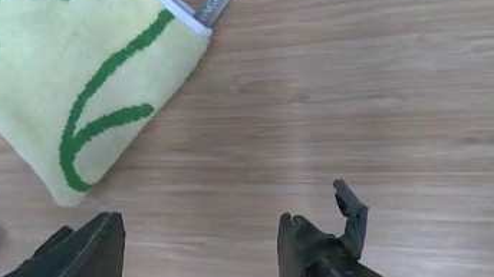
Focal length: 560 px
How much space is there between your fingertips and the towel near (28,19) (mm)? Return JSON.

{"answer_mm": 225}

